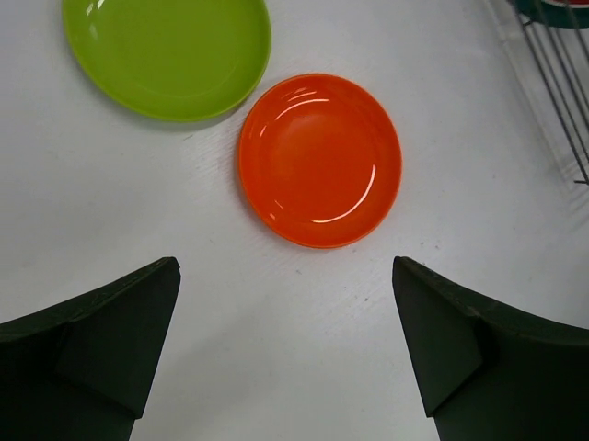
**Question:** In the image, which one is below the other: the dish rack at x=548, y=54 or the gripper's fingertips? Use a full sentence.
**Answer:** In the image, the gripper's fingertips are below the dish rack at x=548, y=54.

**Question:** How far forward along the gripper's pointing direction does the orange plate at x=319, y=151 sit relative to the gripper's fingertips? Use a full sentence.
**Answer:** Ignoring sideways offset, the orange plate at x=319, y=151 is ahead of the fingertips along the approach axis by 6.7 inches.

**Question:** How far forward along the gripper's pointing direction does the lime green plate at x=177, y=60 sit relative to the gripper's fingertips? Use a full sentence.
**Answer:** Ignoring sideways offset, the lime green plate at x=177, y=60 is ahead of the fingertips along the approach axis by 7.9 inches.

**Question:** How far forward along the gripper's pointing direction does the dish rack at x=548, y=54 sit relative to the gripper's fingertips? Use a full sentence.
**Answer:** Ignoring sideways offset, the dish rack at x=548, y=54 is ahead of the fingertips along the approach axis by 12.7 inches.

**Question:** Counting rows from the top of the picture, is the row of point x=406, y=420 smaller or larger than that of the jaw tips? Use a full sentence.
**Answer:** The row number is larger for point x=406, y=420.

